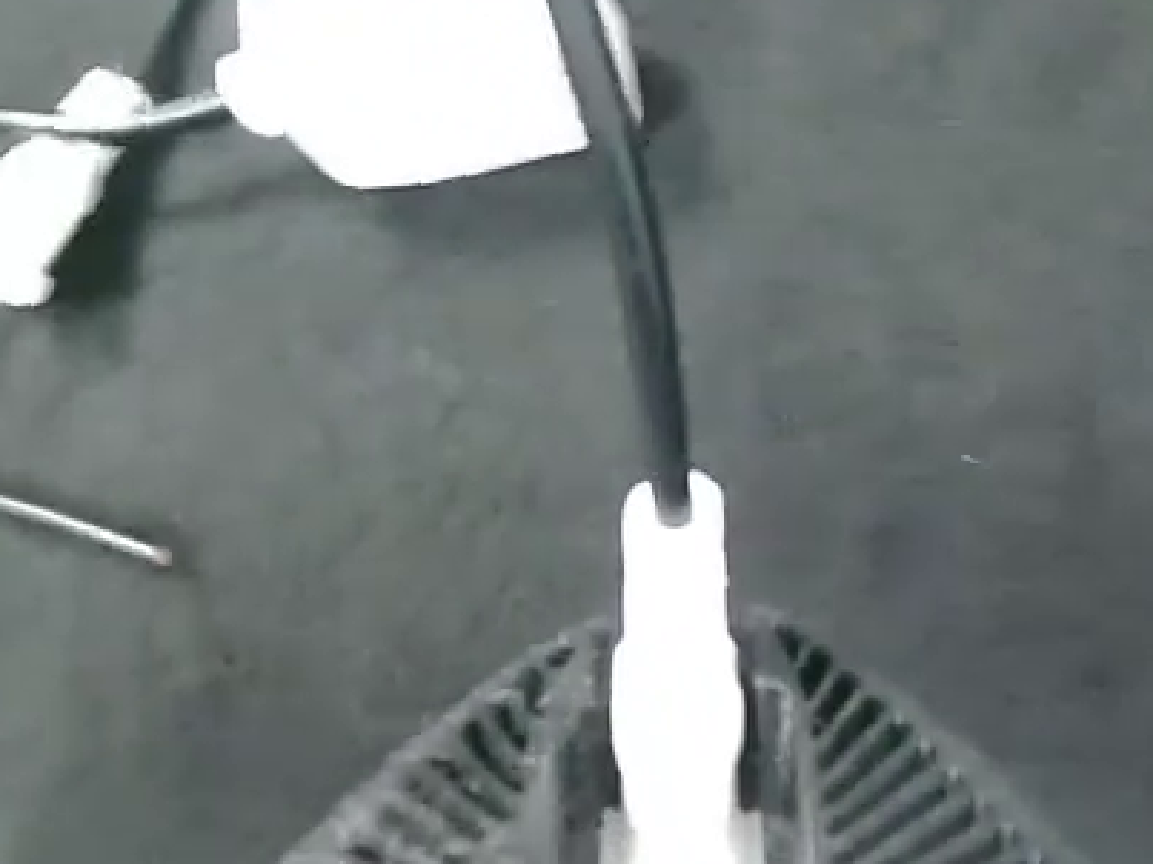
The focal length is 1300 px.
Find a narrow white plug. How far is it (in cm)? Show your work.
Location: (682, 851)
Opposite edges: (610, 734), (741, 725)
Size in the image = √((741 - 610)² + (734 - 725)²) = 131 px
True size ≈ 1.2 cm
Distance = focal length × true size / size in the image = 1300 × 1.2 / 131 = 11.9 cm
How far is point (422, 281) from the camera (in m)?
0.203
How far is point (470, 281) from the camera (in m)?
0.202
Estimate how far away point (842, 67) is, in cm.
20.3
